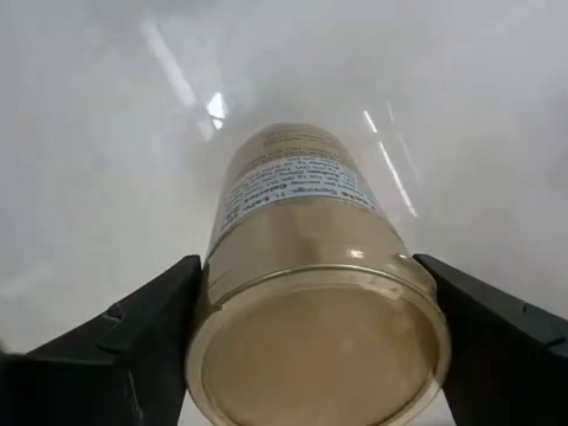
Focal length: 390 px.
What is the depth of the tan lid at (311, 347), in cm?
8.5
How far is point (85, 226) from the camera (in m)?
0.26
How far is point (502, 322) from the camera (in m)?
0.07
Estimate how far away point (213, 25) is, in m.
0.23
